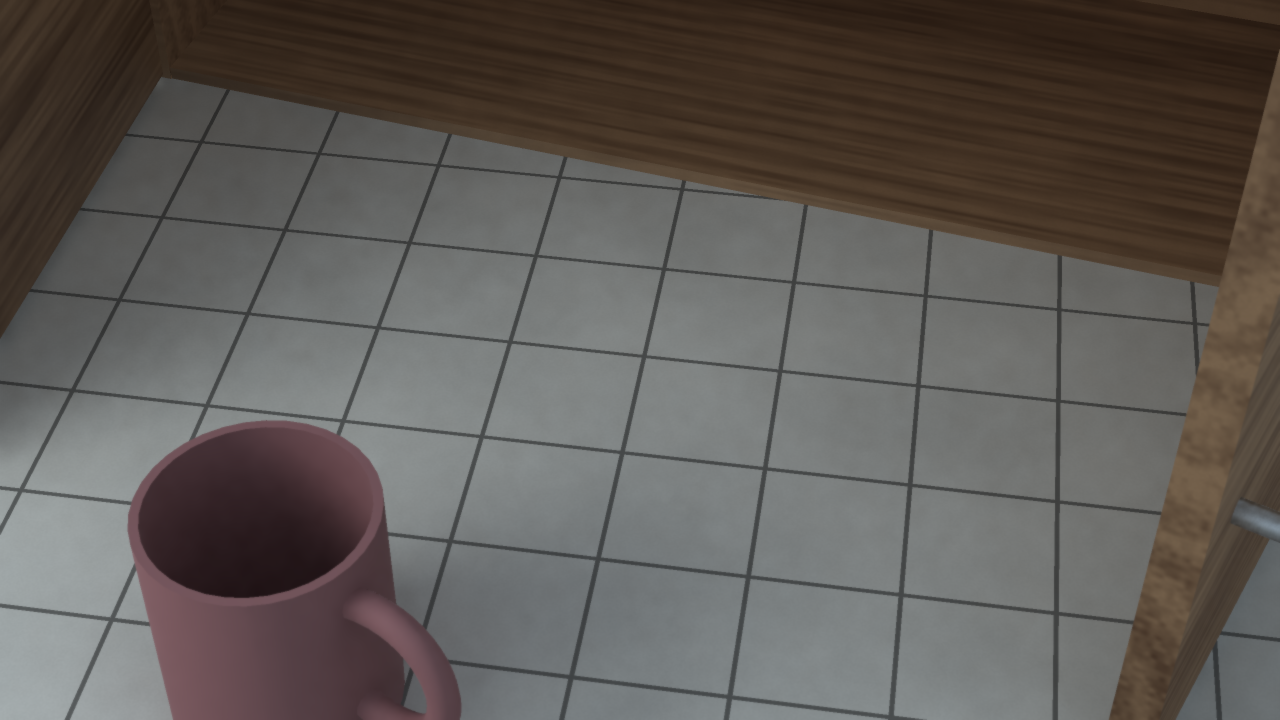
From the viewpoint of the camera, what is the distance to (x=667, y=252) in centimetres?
80.9

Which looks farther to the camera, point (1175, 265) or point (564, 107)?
point (564, 107)

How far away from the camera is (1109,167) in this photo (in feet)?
2.759

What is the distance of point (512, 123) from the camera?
862mm

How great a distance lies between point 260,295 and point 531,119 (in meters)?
0.146

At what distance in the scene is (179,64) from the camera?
2.928 feet

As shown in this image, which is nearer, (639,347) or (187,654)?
(187,654)

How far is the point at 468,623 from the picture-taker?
0.671 meters

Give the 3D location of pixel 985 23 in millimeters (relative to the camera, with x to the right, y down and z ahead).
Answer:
(153, -149, 917)

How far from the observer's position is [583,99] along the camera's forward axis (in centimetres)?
87.4

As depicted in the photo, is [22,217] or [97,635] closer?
[97,635]

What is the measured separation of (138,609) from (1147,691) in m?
0.321

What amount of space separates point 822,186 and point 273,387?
0.772 feet

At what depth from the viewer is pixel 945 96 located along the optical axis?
877 millimetres

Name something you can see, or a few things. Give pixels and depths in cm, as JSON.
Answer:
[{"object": "mug", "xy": [267, 542], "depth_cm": 65.4}]

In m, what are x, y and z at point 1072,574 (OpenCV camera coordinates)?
(0.144, 0.071, 0.687)

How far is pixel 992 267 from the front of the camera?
0.803 m

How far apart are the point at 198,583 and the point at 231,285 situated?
7.00 inches
